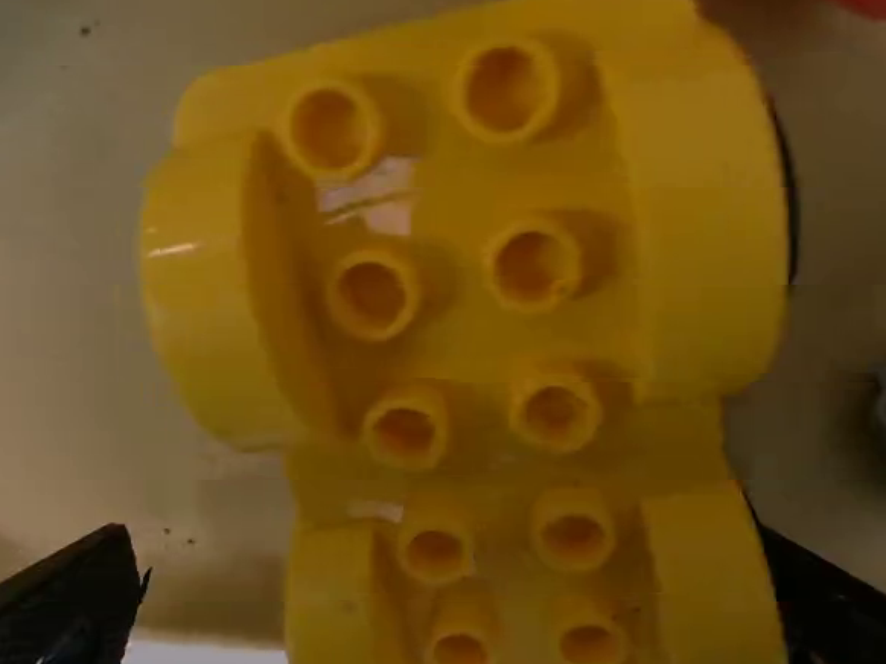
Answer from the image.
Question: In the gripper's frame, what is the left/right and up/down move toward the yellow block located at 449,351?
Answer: Right by 0.1 inches / up by 1.8 inches

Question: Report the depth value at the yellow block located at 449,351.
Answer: 2.4 inches

